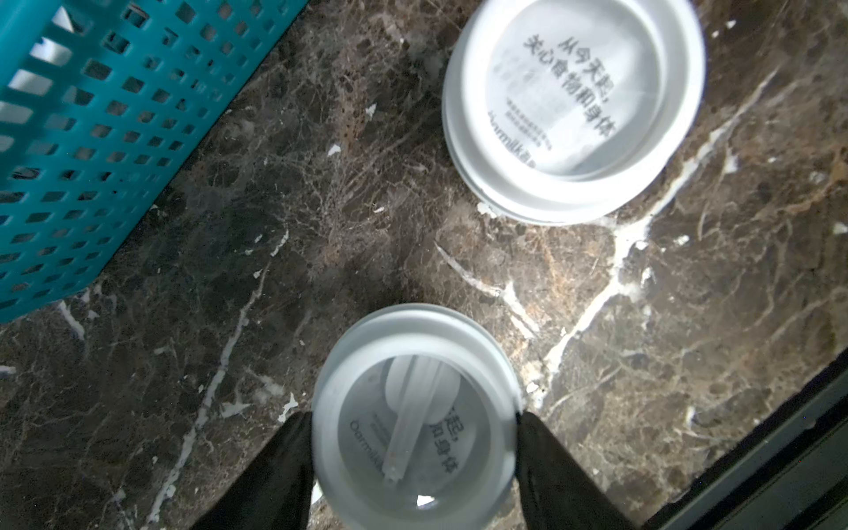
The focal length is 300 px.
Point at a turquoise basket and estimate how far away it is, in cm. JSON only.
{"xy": [122, 76], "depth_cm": 10.6}
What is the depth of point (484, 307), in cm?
16.3
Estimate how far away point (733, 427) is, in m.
0.155
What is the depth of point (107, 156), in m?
0.126
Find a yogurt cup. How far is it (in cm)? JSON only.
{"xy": [452, 490], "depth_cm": 9.1}
